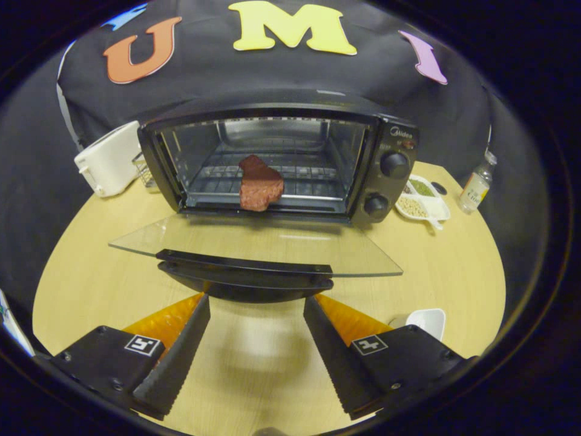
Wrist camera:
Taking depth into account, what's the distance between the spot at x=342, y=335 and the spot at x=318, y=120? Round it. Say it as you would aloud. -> twenty-one centimetres
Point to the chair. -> not visible
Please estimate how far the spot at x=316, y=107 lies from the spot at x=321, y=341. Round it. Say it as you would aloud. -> twenty-three centimetres
